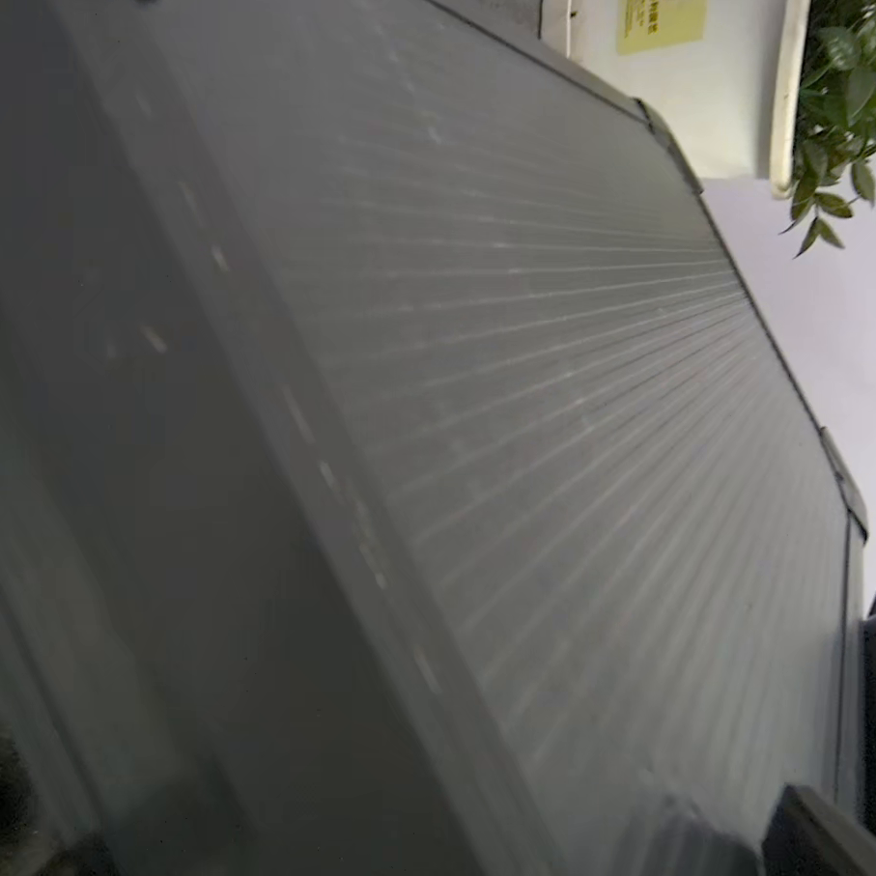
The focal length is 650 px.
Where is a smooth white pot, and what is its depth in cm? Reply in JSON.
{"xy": [711, 67], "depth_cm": 36.2}
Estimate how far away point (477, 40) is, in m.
0.159
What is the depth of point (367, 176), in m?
0.091
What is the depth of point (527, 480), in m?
0.094
